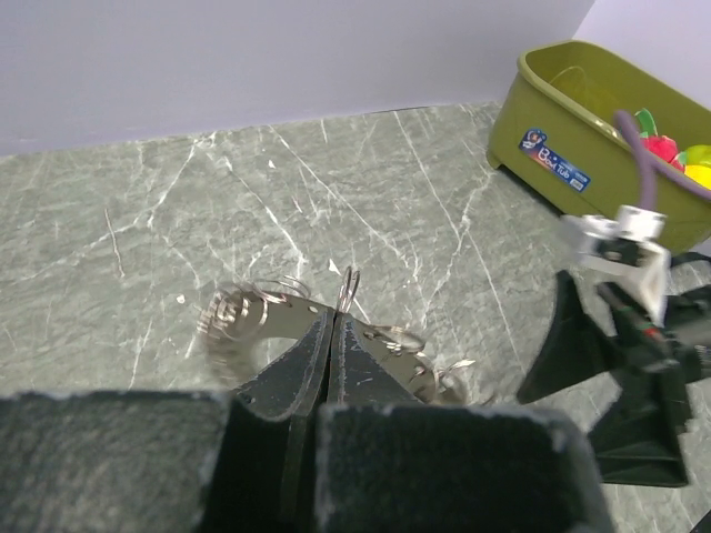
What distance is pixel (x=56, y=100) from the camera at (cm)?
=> Pixel (x=56, y=100) sits about 50.8 centimetres away.
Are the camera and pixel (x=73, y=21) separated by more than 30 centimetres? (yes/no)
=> yes
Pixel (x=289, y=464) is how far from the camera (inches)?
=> About 2.0 inches from the camera.
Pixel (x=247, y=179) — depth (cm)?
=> Close to 59.2 centimetres.
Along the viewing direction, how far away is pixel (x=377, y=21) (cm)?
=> 64.0 centimetres or so.
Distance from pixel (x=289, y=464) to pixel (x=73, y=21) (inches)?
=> Straight line: 22.7 inches.
